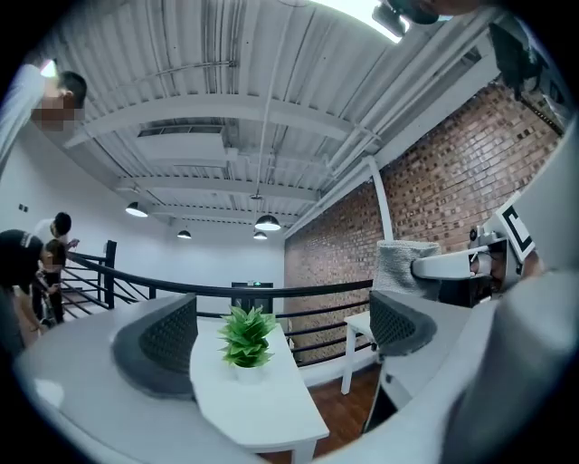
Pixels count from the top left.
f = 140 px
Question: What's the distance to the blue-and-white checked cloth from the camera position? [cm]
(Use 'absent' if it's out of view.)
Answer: absent

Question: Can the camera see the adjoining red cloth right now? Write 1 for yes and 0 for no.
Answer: 0

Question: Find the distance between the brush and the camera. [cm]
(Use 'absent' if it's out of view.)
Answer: absent

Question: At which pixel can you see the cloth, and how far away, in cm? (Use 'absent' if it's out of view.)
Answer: (x=404, y=264), 14 cm

